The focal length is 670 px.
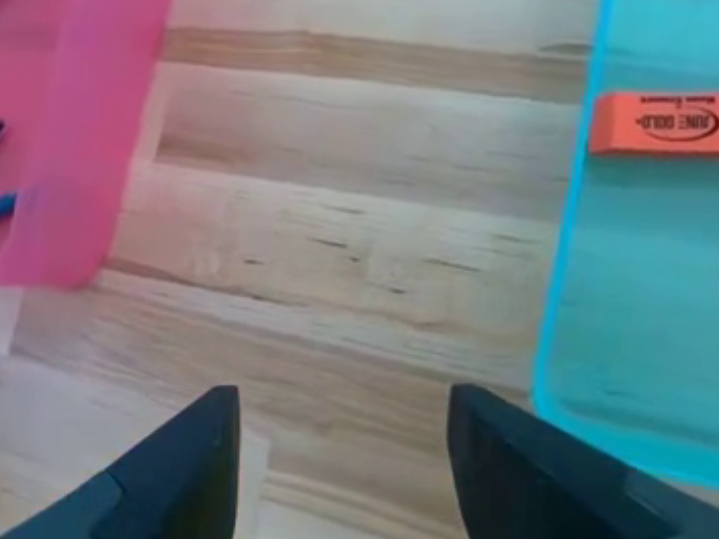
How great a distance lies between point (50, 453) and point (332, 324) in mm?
125

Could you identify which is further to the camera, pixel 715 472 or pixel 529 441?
pixel 715 472

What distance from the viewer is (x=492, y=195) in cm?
24.7

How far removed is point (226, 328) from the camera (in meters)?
0.250

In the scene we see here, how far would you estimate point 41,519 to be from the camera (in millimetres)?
60

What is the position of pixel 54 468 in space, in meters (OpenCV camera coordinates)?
(-0.121, 0.079, 0.249)

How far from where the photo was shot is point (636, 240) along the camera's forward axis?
237mm

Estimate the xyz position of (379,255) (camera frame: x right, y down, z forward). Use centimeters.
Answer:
(0.7, -0.5, 24.8)

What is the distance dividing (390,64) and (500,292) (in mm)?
97

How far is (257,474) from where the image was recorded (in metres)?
0.238

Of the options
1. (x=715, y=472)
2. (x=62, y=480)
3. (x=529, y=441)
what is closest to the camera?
(x=529, y=441)

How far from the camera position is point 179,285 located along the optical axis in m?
0.257

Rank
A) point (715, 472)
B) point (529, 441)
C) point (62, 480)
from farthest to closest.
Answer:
point (62, 480), point (715, 472), point (529, 441)

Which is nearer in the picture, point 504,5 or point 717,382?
point 717,382

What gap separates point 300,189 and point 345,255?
0.104 ft

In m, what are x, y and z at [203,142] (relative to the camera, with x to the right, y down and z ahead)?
(-0.063, -0.051, 0.267)

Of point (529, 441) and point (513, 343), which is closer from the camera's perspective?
point (529, 441)

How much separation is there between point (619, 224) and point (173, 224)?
0.165 m

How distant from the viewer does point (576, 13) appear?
255mm

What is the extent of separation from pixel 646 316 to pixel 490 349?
0.168 feet

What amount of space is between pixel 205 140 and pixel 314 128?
0.147ft

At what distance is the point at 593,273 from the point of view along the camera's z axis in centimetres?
23.6

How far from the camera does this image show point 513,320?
237 millimetres
